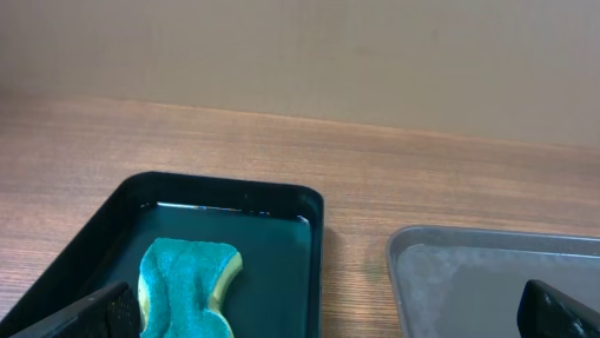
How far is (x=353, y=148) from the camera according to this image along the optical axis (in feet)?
1.767

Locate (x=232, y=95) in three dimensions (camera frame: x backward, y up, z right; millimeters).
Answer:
(-606, 114, -103)

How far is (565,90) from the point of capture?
0.550 metres

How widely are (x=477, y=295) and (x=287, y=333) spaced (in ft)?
0.544

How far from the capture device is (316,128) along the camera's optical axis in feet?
1.915

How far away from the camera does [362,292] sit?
0.315m

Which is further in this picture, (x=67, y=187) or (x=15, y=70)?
(x=15, y=70)

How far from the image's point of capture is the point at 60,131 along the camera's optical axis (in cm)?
52.5

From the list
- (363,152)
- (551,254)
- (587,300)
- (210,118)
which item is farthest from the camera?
(210,118)

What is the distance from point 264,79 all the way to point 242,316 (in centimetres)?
38.8

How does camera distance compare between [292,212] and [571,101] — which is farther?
[571,101]

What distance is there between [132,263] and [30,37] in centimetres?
45.6

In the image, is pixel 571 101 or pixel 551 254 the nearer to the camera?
pixel 551 254

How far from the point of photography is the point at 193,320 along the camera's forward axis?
0.247 meters

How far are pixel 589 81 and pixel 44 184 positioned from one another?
730 millimetres

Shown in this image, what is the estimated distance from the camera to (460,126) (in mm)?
598

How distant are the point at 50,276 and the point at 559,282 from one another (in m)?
0.411

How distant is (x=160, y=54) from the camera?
58.2 cm

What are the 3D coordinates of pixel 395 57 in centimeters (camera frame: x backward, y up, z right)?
(-55.0, 16.4, 14.0)

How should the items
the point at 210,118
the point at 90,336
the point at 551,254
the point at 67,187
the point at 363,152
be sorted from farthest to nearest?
the point at 210,118 > the point at 363,152 > the point at 67,187 > the point at 551,254 > the point at 90,336

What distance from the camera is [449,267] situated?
340 mm

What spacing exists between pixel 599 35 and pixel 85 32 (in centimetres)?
73.7

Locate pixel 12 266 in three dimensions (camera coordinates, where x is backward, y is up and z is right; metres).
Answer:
(-0.321, -0.078, -0.228)
